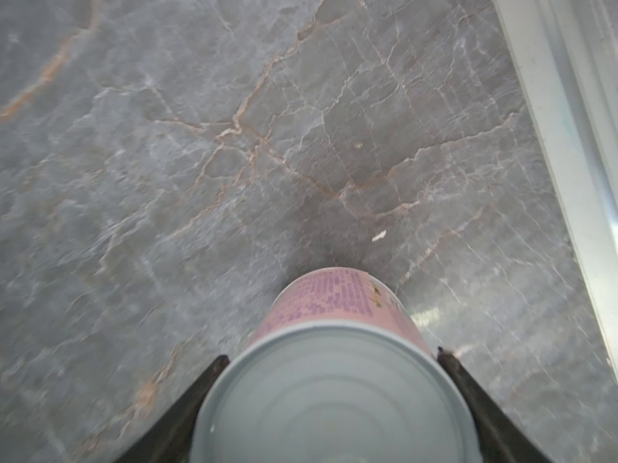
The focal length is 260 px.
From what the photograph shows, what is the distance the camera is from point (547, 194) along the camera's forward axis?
12.4cm

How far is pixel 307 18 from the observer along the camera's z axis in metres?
0.135

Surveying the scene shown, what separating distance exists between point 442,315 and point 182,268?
14.6cm

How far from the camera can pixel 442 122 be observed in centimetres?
12.9

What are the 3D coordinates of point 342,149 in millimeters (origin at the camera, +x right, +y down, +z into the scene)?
(19, -41, 137)

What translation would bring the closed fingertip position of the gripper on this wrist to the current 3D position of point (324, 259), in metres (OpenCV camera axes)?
(0.001, -0.033, 0.048)

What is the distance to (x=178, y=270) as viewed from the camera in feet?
0.509

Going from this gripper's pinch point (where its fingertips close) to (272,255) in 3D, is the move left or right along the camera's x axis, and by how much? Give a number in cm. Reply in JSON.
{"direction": "left", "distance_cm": 2.8}

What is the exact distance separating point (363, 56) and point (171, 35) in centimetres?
10.4

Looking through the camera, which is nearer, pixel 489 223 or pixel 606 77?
pixel 489 223

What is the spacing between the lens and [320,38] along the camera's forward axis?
13.5 cm

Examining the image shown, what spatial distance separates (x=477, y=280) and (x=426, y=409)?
0.090 metres

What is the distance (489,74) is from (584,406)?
17.4 centimetres

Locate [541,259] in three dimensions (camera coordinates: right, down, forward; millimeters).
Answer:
(123, 14, 127)

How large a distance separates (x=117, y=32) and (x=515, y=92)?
0.214 meters

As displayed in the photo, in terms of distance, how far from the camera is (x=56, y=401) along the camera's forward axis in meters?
0.172

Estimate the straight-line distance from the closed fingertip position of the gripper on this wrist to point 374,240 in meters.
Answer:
0.067

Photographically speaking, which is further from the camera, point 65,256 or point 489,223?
point 65,256

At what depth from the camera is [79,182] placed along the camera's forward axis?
0.159 m

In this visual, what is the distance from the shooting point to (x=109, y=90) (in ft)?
0.500

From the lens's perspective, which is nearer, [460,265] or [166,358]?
[460,265]

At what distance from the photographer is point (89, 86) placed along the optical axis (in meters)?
0.154

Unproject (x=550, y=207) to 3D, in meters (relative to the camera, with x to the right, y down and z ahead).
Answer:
(0.126, -0.012, 0.125)

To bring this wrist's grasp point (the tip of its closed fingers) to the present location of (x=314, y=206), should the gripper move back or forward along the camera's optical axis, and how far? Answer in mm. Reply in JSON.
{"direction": "forward", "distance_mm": 46}

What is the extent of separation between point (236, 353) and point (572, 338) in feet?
0.599
